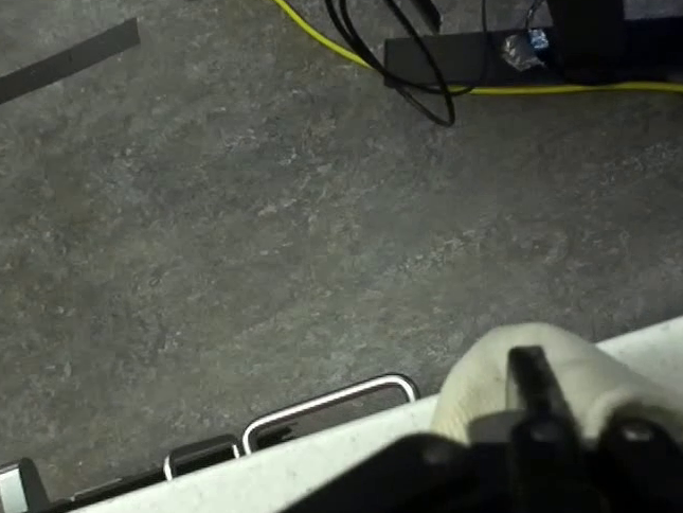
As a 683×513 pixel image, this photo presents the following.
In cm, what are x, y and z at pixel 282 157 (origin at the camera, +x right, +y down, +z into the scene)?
(-9.8, -16.6, 133.1)

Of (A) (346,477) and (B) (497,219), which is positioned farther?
(B) (497,219)

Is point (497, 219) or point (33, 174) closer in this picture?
point (497, 219)

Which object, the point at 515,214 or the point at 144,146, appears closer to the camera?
the point at 515,214

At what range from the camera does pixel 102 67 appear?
4.875 ft

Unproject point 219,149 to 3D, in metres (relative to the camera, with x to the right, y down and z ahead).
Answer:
(-0.208, -0.183, 1.379)

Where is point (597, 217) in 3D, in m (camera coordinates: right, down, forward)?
(0.379, -0.057, 1.129)

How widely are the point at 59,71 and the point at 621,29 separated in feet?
3.340

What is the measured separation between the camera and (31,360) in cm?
151.3

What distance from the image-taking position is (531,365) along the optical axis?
0.152 meters

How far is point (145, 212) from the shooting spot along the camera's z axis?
1430 mm

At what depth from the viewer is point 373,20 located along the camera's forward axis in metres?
1.272

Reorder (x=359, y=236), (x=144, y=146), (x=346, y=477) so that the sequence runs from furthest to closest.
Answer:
(x=144, y=146) > (x=359, y=236) > (x=346, y=477)

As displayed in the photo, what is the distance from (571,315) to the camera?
1137mm

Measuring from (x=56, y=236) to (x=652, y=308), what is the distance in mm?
1069

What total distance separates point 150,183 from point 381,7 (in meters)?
0.512

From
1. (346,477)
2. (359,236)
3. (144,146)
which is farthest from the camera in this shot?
(144,146)

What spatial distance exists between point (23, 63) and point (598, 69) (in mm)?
1070

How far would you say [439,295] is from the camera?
1213mm

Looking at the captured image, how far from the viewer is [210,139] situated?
1388mm

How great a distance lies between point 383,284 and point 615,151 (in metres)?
0.409

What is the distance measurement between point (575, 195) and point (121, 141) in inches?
32.23

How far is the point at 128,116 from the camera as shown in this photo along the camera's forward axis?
1456 millimetres
